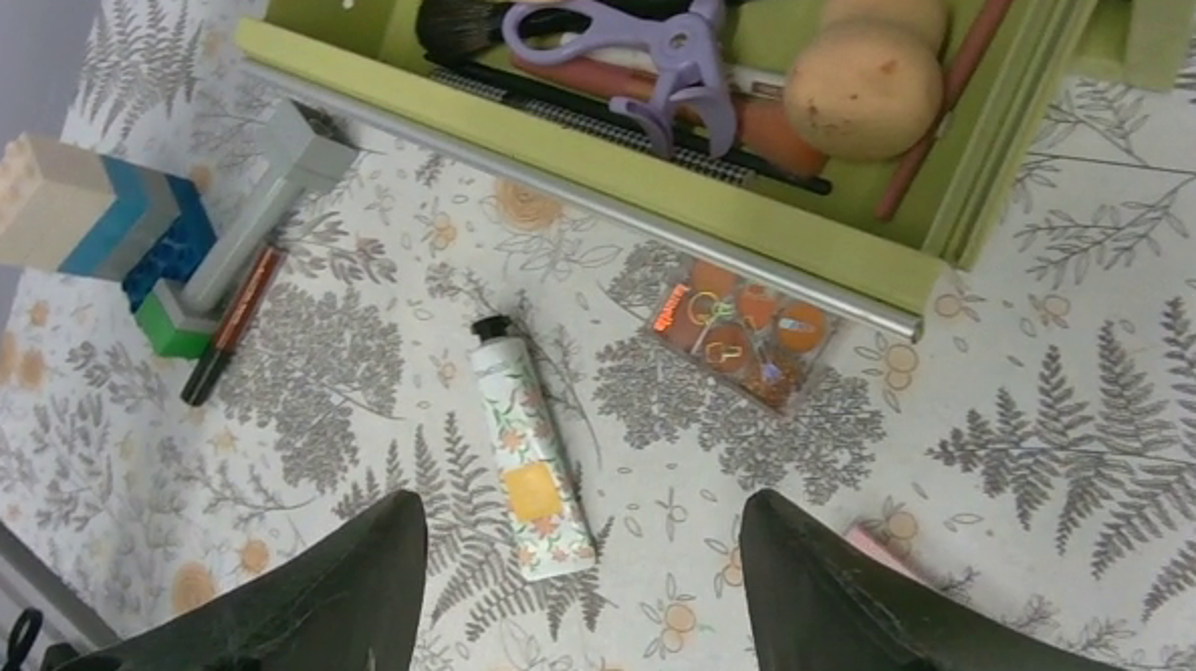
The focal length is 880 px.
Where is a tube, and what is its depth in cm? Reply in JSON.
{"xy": [551, 534], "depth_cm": 37.3}
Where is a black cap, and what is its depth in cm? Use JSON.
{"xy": [493, 327], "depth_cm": 37.8}
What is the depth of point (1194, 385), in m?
0.270
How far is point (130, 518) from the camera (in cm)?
52.2
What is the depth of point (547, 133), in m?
0.230
